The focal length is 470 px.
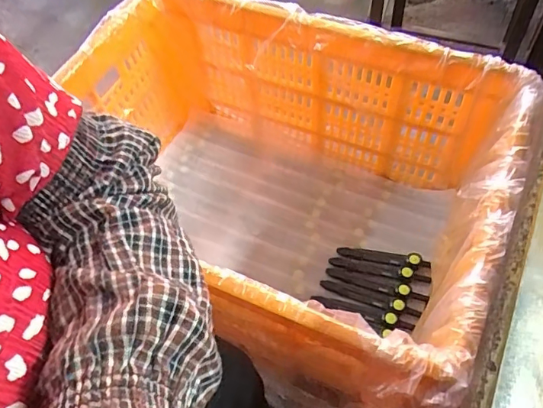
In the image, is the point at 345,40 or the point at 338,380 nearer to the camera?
the point at 338,380

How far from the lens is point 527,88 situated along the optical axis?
1.576 feet

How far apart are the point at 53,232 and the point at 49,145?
0.049 meters

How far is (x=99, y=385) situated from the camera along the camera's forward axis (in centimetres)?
17.6

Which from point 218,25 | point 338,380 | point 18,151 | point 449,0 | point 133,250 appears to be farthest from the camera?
point 449,0

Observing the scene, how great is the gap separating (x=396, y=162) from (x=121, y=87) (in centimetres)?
39.9

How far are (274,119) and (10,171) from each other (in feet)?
1.775

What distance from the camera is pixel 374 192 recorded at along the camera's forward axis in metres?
0.696

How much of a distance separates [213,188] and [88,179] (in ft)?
1.473

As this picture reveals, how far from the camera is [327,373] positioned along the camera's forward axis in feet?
1.571

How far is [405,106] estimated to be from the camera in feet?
1.959

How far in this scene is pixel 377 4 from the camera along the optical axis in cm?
150.0

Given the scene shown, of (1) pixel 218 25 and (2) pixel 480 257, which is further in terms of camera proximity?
(1) pixel 218 25

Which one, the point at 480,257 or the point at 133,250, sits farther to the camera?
the point at 480,257

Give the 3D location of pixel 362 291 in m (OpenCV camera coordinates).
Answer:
(0.117, 0.112, 0.605)

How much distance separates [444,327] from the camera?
366 millimetres

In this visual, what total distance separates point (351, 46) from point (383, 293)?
30.6 cm

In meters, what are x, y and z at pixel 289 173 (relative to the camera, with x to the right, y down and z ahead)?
(0.027, -0.046, 0.719)

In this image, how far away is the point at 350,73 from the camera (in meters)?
0.600

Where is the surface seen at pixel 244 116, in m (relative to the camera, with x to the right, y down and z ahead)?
(-0.043, -0.139, 0.755)

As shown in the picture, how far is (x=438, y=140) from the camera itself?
61.7 centimetres

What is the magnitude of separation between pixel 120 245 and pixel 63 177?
0.192 feet

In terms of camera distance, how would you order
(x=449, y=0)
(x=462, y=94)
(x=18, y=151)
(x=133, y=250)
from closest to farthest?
(x=18, y=151), (x=133, y=250), (x=462, y=94), (x=449, y=0)
